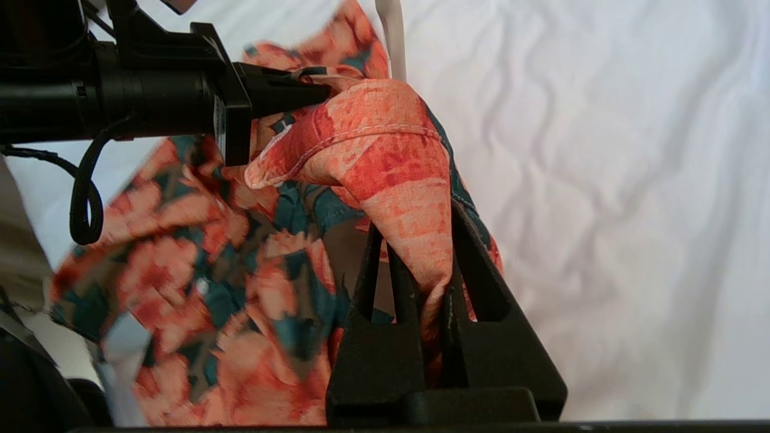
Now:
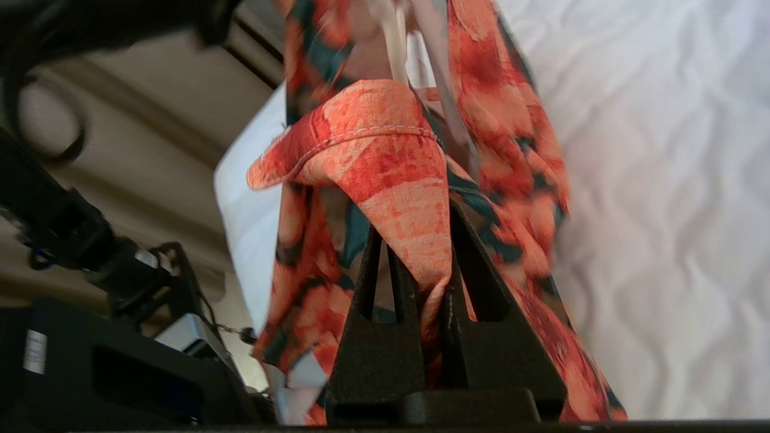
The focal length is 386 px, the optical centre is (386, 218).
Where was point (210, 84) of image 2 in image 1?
out of view
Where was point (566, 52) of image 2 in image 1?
out of view
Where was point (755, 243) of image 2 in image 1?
[533, 110]
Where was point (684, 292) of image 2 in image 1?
[487, 157]
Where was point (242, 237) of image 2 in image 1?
[42, 195]
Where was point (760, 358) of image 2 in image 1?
[540, 195]
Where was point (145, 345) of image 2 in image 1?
out of view
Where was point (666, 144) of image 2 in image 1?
[469, 43]
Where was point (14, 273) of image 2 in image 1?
out of view
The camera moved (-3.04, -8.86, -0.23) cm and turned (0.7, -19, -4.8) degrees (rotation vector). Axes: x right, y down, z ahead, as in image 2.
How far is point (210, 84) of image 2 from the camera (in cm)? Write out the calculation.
In image 1: out of view, so can't triangulate
Estimated depth ≈ 120.9 cm
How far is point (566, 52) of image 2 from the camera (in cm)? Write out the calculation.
In image 1: out of view, so can't triangulate
Estimated depth ≈ 42.3 cm
